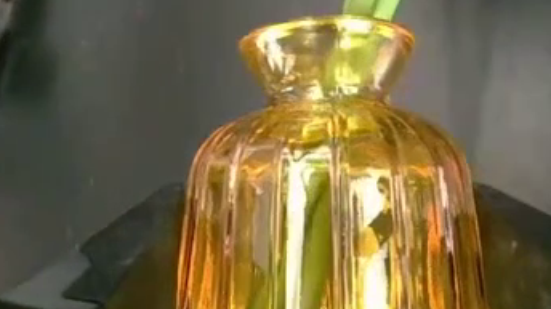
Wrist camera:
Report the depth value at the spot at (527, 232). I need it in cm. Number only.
8.0
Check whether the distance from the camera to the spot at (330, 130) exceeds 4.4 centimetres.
yep
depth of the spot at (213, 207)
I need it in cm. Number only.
8.5
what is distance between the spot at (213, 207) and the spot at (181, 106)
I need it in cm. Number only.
17.7
